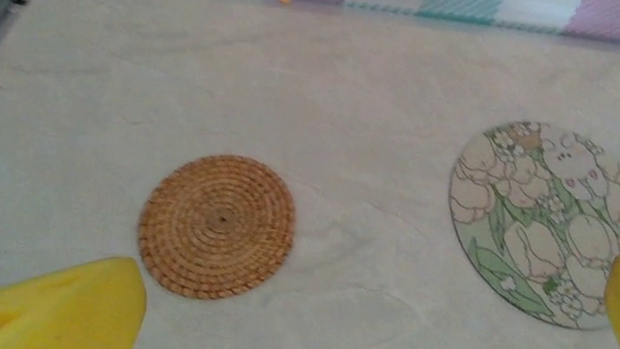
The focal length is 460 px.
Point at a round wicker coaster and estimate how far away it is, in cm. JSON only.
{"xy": [216, 223], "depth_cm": 32.7}
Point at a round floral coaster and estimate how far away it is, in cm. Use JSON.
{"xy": [546, 208], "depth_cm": 38.3}
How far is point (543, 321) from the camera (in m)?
0.327
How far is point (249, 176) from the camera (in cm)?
35.2
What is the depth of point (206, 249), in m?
0.315
